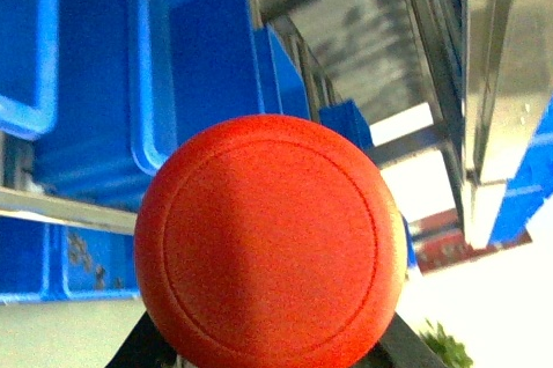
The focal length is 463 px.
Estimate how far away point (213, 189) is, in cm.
6.5
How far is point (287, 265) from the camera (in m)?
0.063
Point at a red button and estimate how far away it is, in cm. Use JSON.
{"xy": [269, 249], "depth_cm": 6.4}
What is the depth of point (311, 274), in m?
0.063
